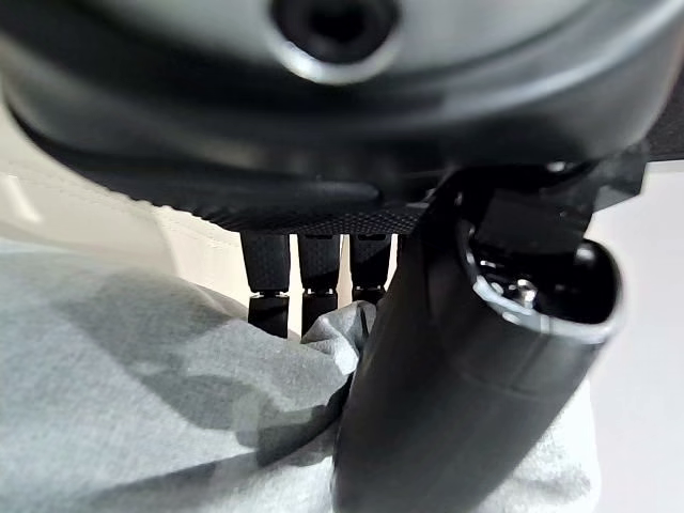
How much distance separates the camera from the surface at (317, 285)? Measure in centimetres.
15.2 centimetres
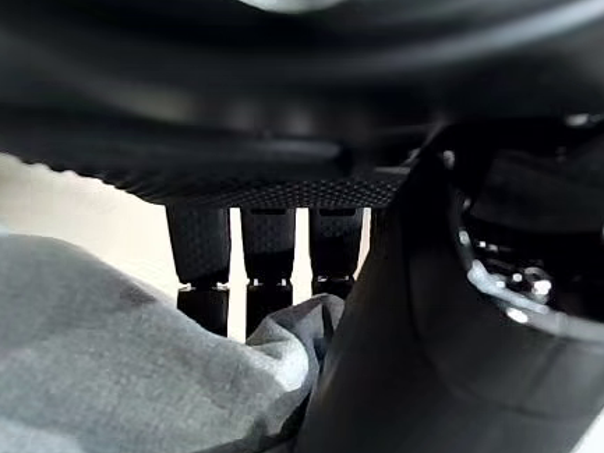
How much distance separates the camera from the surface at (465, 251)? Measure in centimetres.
6.2 centimetres
